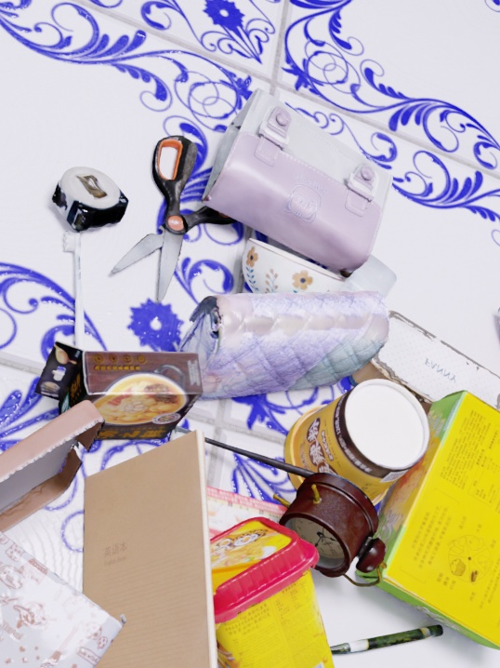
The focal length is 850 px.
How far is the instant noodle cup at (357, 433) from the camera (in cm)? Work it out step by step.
Edge pixels: (309, 410), (419, 460)
Actual size ≈ 12.0 cm
Apparent size = √((419 - 309)² + (460 - 410)²) = 121 px
Distance = focal length · actual size / apparent size = 850 · 12.0 / 121 = 84.3 cm
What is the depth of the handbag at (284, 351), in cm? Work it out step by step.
Edge pixels: (178, 347), (388, 334)
Actual size ≈ 21.1 cm
Apparent size = √((388 - 178)² + (347 - 334)²) = 210 px
Distance = focal length · actual size / apparent size = 850 · 21.1 / 210 = 85.4 cm
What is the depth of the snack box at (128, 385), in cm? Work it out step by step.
Edge pixels: (37, 383), (201, 396)
Actual size ≈ 14.8 cm
Apparent size = √((201 - 37)² + (396 - 383)²) = 165 px
Distance = focal length · actual size / apparent size = 850 · 14.8 / 165 = 76.2 cm
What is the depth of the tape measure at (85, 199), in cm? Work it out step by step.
Edge pixels: (51, 199), (128, 200)
Actual size ≈ 8.0 cm
Apparent size = √((128 - 51)² + (200 - 199)²) = 77 px
Distance = focal length · actual size / apparent size = 850 · 8.0 / 77 = 88.3 cm
